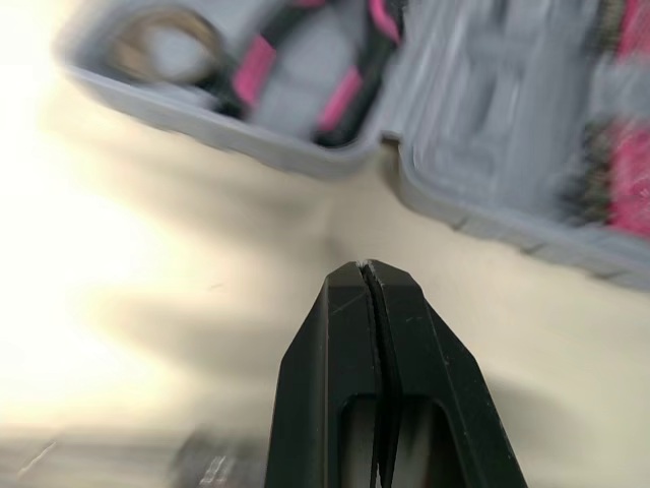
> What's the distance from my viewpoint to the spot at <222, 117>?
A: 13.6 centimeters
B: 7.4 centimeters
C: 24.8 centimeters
A
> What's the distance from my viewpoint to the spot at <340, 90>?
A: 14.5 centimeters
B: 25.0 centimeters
A
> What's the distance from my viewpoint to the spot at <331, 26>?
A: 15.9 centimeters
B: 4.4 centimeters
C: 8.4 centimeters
A
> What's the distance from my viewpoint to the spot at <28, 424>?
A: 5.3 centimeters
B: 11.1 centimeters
B
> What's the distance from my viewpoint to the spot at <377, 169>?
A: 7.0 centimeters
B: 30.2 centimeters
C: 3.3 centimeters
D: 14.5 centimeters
D
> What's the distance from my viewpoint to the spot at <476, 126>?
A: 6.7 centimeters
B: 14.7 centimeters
B
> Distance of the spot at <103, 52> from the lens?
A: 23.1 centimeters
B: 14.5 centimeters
B
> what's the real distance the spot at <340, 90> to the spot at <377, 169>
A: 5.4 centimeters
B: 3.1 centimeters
B
